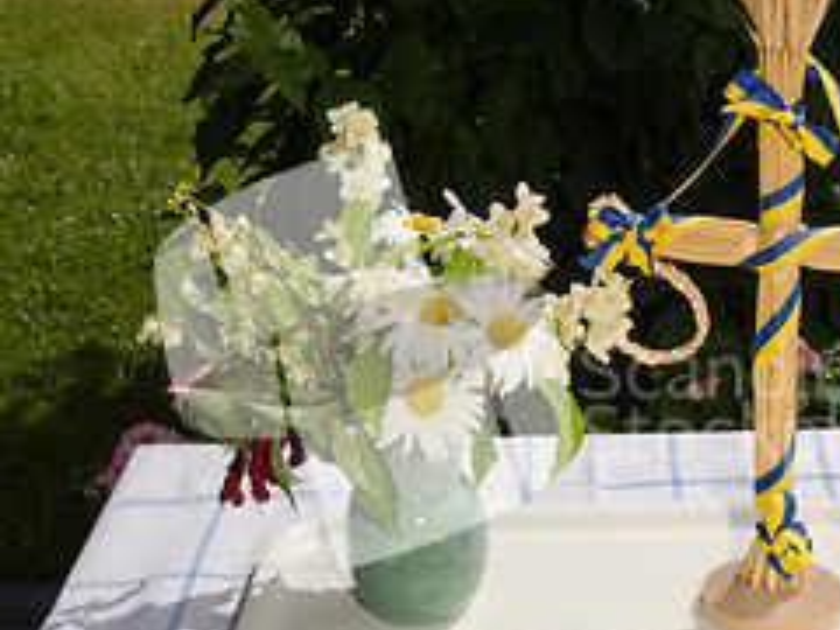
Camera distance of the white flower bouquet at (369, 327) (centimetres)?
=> 118.5 centimetres
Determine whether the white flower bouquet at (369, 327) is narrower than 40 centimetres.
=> yes
